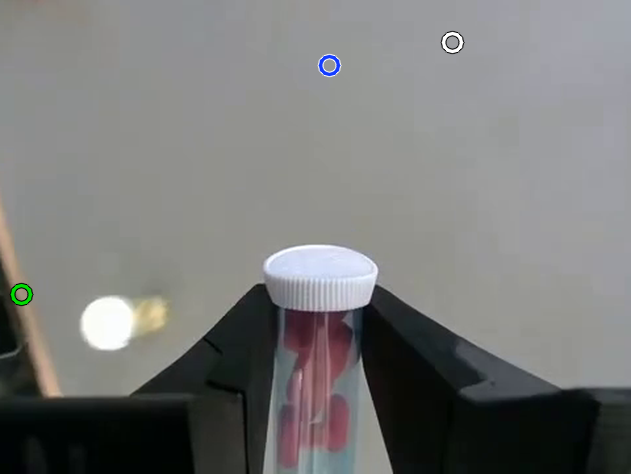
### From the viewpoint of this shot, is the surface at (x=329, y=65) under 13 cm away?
No.

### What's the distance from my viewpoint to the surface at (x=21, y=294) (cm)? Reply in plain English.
Somewhere near 27.4 cm.

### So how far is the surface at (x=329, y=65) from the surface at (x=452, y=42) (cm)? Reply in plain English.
Somewhere around 7.9 cm.

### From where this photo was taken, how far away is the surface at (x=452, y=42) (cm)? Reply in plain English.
Its depth is about 27.8 cm.

